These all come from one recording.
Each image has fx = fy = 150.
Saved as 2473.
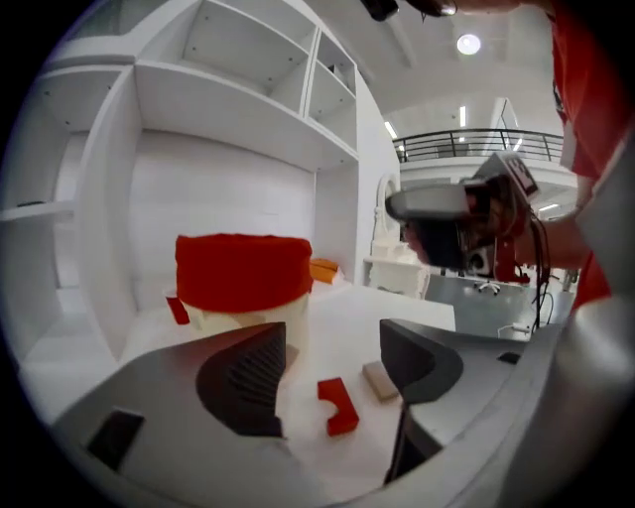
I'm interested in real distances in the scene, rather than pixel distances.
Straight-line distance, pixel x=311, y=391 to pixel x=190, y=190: fifty-one centimetres.
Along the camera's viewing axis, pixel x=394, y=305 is thirty-seven centimetres out.
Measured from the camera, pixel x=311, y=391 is fourteen centimetres away.
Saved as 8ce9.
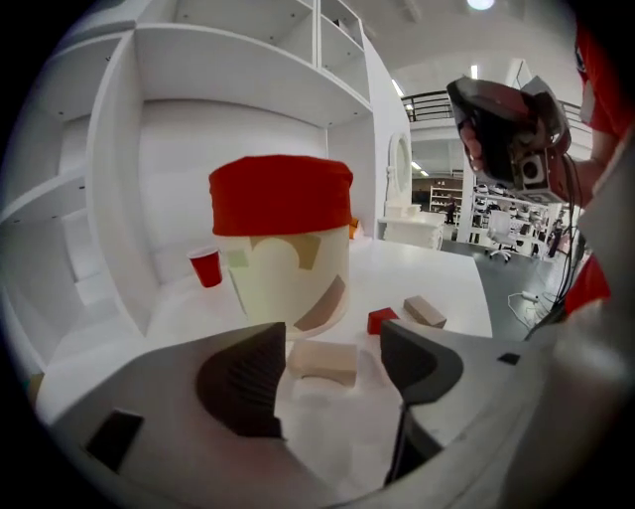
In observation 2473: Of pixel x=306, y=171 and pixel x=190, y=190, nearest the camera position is pixel x=190, y=190.
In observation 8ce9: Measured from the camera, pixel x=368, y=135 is forty-four centimetres away.
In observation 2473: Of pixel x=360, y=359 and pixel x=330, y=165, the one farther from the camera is pixel x=330, y=165.
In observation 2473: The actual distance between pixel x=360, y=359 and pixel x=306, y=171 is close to sixty-eight centimetres.
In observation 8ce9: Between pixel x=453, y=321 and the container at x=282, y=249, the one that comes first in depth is the container at x=282, y=249.
